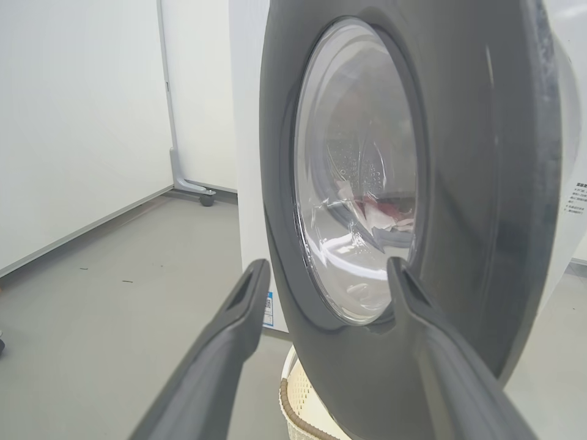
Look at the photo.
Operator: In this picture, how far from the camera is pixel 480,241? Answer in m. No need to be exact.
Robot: 0.10 metres.
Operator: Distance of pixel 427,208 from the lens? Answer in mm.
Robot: 121 millimetres.
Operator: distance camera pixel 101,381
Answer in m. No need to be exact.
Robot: 0.56 metres.
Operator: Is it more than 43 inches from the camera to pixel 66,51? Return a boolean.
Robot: False
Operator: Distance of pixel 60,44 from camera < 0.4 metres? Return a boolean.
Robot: False
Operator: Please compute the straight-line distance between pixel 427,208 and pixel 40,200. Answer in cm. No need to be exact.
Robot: 97 centimetres.
